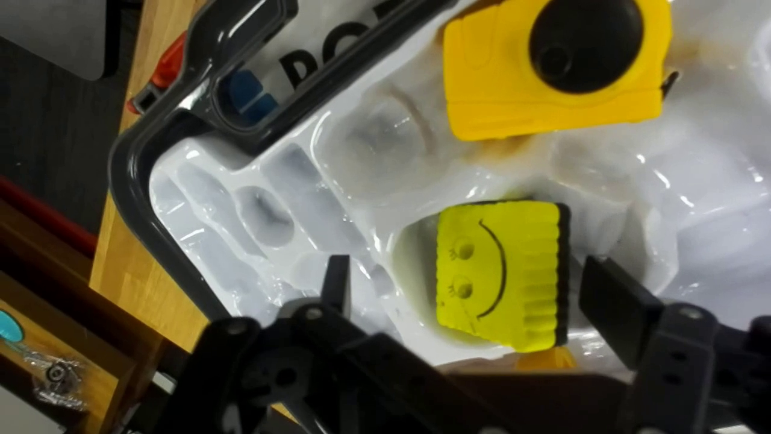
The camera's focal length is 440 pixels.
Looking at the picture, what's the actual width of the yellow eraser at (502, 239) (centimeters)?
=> about 4.5cm
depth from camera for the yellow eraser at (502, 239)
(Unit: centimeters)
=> about 14.4cm
